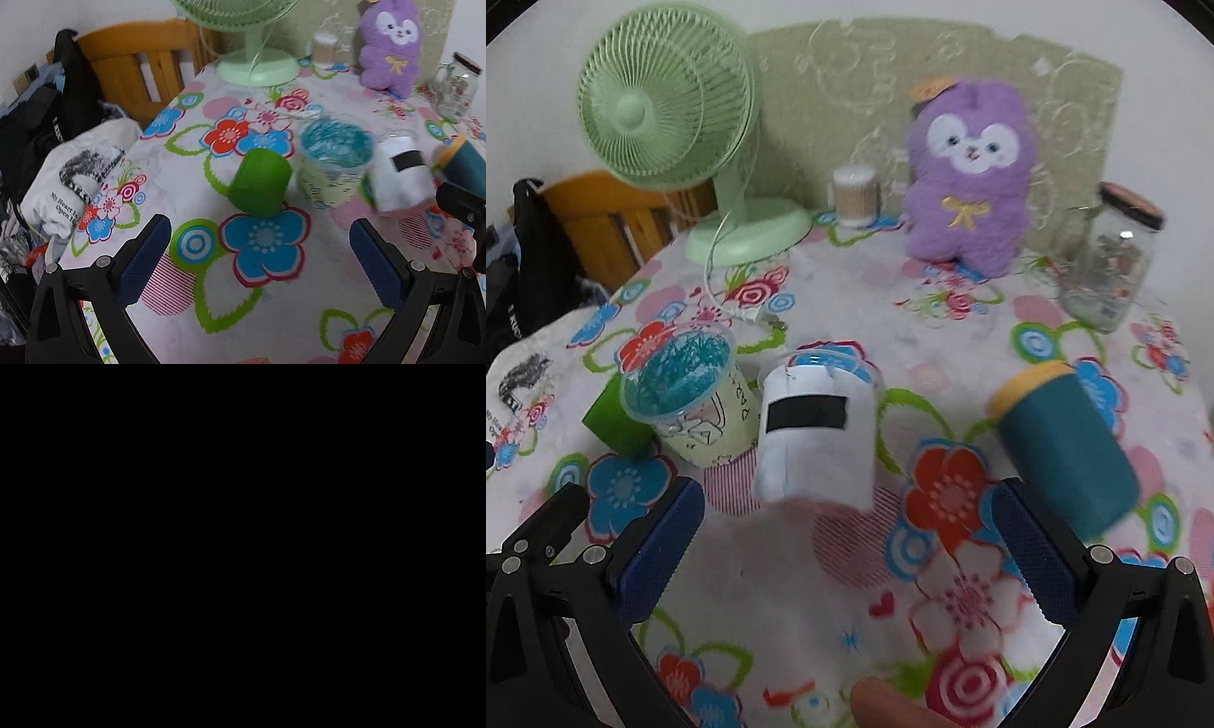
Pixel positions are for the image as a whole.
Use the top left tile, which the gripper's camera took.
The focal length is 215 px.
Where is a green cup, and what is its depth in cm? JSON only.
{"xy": [261, 182], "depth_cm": 18.0}
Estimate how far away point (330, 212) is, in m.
0.208
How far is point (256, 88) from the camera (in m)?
0.375
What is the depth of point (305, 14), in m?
0.397
